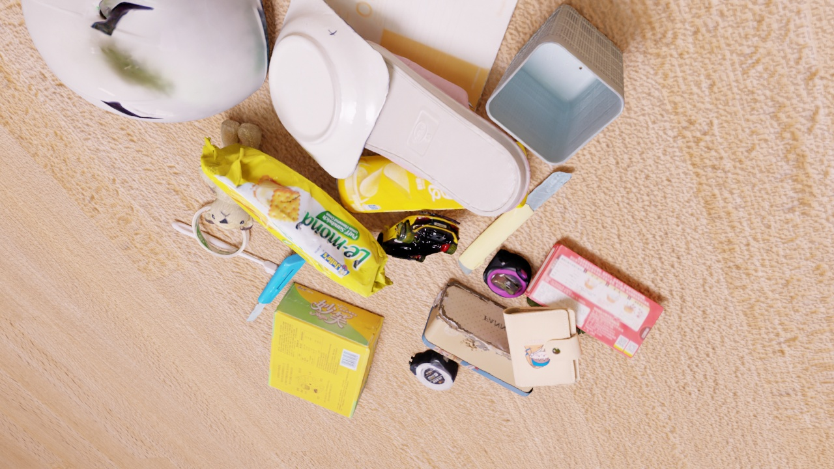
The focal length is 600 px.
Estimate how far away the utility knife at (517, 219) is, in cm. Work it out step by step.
Edges: (460, 269), (561, 171)
True size across the line of sight: about 17.0 cm
Size in pixels = sqrt((561 - 460)^2 + (269 - 171)^2) = 141 px
Depth = focal length * true size / size in pixels = 600 * 17.0 / 141 = 72.3 cm
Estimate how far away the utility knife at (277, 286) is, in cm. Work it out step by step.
Edges: (300, 256), (246, 320)
True size across the line of sight: about 13.1 cm
Size in pixels = sqrt((300 - 246)^2 + (320 - 256)^2) = 84 px
Depth = focal length * true size / size in pixels = 600 * 13.1 / 84 = 93.6 cm
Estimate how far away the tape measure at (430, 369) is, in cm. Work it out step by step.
Edges: (411, 358), (454, 380)
True size across the line of sight: about 7.6 cm
Size in pixels = sqrt((454 - 411)^2 + (380 - 358)^2) = 48 px
Depth = focal length * true size / size in pixels = 600 * 7.6 / 48 = 95.0 cm
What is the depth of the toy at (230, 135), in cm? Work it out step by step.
Edges: (236, 121), (225, 229)
True size across the line of sight: about 14.2 cm
Size in pixels = sqrt((236 - 225)^2 + (229 - 121)^2) = 109 px
Depth = focal length * true size / size in pixels = 600 * 14.2 / 109 = 78.2 cm
